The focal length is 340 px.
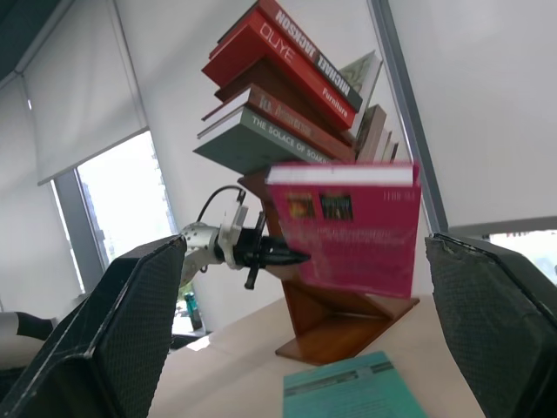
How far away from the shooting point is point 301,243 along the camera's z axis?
459 millimetres

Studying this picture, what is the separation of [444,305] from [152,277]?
75 millimetres

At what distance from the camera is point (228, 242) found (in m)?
0.498

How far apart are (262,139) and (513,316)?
1.390 feet

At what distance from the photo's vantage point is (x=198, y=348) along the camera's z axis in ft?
2.775

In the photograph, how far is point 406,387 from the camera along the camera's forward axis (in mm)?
424

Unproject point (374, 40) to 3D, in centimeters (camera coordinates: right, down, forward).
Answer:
(26.7, -45.0, 90.0)

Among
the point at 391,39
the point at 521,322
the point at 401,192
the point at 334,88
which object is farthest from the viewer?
the point at 391,39

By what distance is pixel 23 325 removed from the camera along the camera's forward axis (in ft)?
1.559

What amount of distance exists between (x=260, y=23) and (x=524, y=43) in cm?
61.3

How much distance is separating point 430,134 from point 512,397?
0.893 m

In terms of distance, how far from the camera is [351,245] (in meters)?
0.417

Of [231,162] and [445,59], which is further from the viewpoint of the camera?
[445,59]

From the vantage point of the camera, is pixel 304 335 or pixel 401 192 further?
pixel 304 335

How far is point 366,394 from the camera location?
0.437 meters

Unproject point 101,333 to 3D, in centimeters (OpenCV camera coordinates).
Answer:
(-3.0, 2.1, 5.9)

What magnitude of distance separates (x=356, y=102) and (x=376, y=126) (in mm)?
78

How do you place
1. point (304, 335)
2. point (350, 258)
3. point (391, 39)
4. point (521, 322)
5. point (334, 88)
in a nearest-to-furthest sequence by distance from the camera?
point (521, 322), point (350, 258), point (334, 88), point (304, 335), point (391, 39)

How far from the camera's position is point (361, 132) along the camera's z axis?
629 millimetres

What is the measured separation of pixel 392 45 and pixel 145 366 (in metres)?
0.970

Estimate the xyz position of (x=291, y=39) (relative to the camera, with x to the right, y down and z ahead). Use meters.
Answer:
(0.025, -0.247, 0.492)

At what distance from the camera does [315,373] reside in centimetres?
51.7

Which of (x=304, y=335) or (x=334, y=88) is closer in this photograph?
(x=334, y=88)
